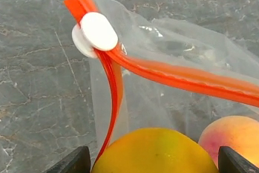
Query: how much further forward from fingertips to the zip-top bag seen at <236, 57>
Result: 22.3 centimetres.
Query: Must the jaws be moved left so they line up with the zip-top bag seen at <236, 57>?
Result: No.
